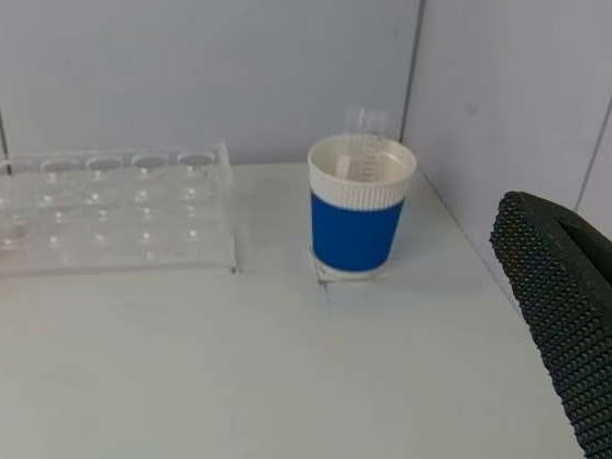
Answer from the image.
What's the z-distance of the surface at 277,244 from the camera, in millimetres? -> 588
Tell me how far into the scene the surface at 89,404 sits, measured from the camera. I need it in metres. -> 0.427
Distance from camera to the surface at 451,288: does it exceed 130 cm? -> No
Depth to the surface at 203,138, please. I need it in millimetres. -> 700
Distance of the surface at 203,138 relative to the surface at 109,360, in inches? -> 11.8
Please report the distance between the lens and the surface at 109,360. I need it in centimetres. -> 46.0
